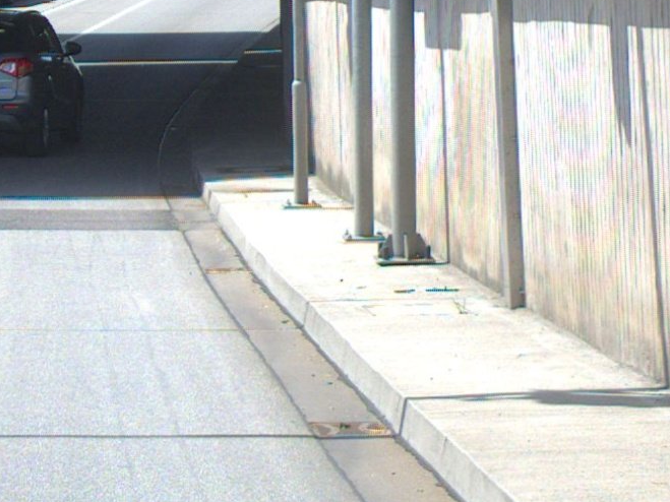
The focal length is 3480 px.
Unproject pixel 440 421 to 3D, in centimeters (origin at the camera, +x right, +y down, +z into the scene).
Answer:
(42, 67, 1389)

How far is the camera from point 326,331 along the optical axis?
18679 mm

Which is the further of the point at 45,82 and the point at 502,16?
the point at 45,82

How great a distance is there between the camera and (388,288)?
64.9ft

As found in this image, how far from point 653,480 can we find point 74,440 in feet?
10.5

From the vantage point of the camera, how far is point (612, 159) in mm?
16145

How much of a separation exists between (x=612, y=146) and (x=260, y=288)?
6.11 meters

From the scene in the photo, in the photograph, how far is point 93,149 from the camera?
3805 centimetres

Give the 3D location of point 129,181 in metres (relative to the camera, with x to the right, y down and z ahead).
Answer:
(-1.97, -0.66, 33.33)

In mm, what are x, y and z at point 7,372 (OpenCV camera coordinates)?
(-1550, 574, 16506)

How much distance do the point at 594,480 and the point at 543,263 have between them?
7.04m

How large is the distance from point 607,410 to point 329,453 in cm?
107

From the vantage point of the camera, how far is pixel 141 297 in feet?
69.0

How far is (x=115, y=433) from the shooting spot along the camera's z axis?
1397cm

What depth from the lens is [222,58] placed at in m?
54.8

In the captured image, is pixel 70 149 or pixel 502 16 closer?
pixel 502 16

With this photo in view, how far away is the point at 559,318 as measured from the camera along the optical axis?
1737 cm

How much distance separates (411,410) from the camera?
49.0ft

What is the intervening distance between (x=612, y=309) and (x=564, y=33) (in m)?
1.61

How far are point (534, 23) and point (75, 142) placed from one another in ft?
68.3
